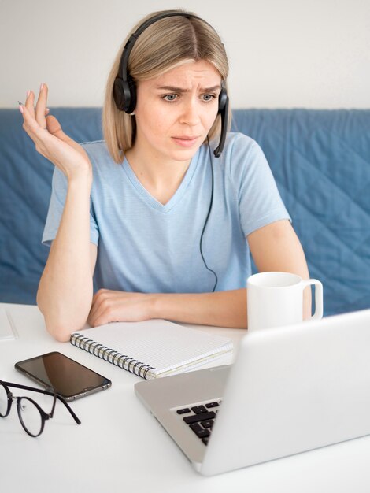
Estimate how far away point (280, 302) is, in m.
0.887
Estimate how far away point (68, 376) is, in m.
0.875
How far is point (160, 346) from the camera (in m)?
0.966
